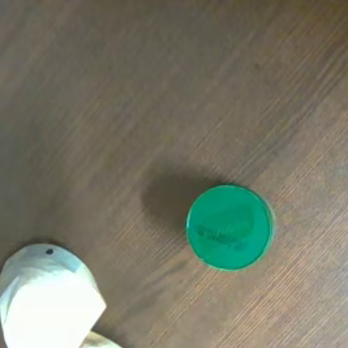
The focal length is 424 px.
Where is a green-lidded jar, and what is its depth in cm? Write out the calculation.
Location: (230, 226)
Opposite edges: (185, 227), (272, 227)
Size in the image = 272 − 185 = 87 px
Physical size ≈ 6.8 cm
Depth = focal length × physical size / size in the image = 424 × 6.8 / 87 = 33.1 cm
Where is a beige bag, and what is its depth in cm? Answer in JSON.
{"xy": [55, 324], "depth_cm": 38.7}
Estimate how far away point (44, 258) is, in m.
0.42
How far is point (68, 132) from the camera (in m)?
0.46
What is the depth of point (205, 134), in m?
0.43
